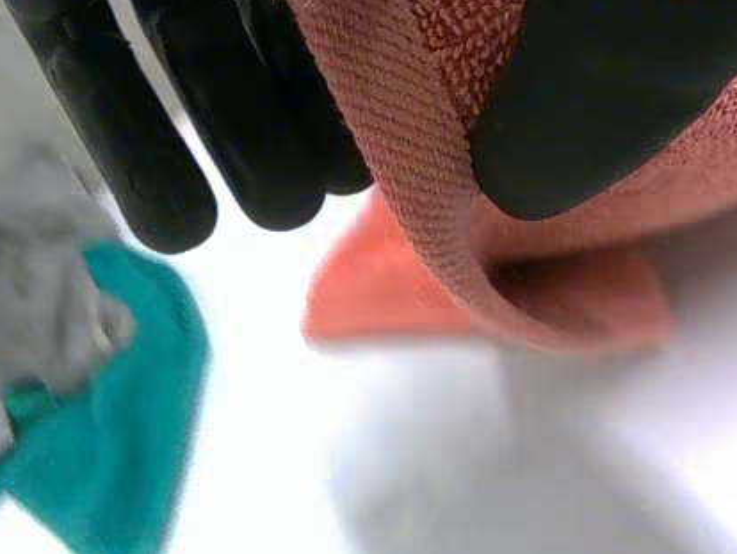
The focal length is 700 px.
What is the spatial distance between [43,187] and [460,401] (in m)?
0.55

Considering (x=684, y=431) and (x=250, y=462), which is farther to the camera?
(x=250, y=462)

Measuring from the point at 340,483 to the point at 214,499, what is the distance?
70 millimetres

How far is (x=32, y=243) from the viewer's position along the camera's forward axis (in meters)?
0.56

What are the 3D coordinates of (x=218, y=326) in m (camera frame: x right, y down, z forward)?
(-0.090, 0.029, 0.419)

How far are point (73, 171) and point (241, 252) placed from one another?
349 mm

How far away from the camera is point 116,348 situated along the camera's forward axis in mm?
422

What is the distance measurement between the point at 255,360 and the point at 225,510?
0.264 feet

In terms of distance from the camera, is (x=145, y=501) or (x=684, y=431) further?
(x=145, y=501)

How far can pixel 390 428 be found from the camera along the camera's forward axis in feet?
1.02

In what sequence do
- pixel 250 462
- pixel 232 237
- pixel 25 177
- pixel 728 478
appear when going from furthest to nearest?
pixel 25 177 → pixel 232 237 → pixel 250 462 → pixel 728 478

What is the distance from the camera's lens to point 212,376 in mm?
392

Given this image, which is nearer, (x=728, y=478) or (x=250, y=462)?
(x=728, y=478)

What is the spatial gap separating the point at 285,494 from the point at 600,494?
0.14 meters

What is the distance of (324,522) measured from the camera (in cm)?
30.2

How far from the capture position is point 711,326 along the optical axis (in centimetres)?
26.6

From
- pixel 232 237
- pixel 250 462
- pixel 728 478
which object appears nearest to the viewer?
pixel 728 478

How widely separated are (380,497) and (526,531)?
6.3 cm

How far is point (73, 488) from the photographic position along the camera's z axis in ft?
1.24

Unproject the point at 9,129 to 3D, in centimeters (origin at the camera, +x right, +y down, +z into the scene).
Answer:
(-35.5, -14.6, 67.4)

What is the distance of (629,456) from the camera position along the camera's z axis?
255 mm

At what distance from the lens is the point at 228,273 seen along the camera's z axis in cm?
45.0

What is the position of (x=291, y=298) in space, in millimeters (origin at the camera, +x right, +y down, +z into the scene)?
(-44, 12, 397)
